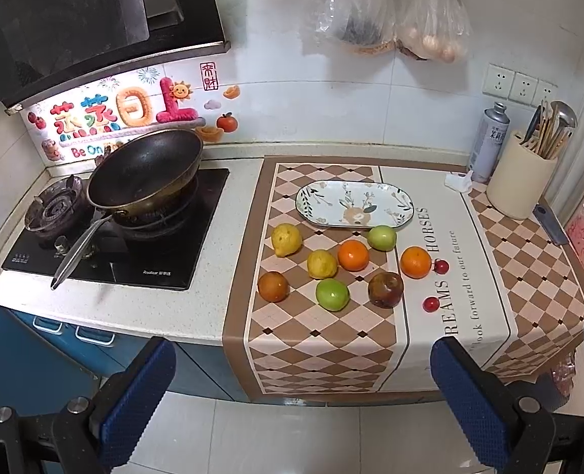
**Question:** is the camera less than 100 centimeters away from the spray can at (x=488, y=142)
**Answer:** Yes

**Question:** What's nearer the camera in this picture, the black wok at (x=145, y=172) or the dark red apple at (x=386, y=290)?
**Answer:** dark red apple

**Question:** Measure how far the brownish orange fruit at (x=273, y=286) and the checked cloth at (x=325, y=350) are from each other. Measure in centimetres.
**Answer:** 14.5

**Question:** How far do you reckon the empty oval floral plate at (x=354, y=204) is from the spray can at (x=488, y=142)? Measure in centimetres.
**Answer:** 42.7

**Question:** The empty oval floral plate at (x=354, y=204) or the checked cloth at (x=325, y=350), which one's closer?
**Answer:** checked cloth

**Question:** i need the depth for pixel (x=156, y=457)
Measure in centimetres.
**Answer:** 94.6

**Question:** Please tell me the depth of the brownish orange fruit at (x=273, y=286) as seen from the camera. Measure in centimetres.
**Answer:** 54.1

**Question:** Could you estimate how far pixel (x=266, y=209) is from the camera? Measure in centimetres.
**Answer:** 73.9

